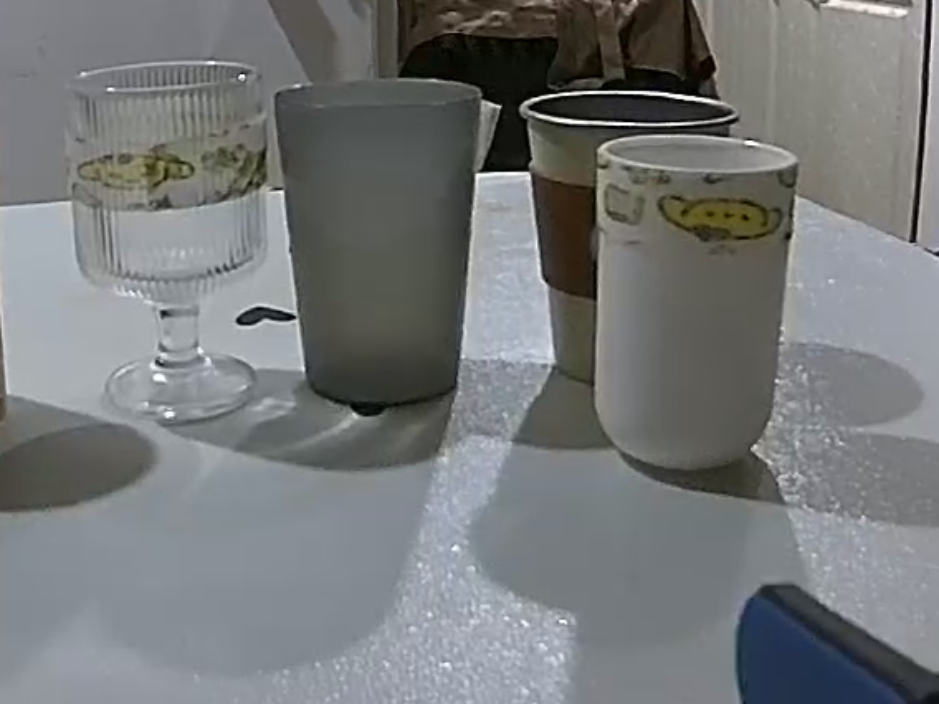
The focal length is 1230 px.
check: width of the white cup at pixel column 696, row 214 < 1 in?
no

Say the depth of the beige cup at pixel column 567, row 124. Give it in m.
0.430 m

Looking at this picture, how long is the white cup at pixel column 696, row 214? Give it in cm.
10.9 cm

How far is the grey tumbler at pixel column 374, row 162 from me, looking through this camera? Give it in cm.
42.2 cm

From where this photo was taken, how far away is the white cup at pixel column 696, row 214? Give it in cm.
35.3 cm

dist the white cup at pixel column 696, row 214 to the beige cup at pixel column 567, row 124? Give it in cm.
8.8 cm

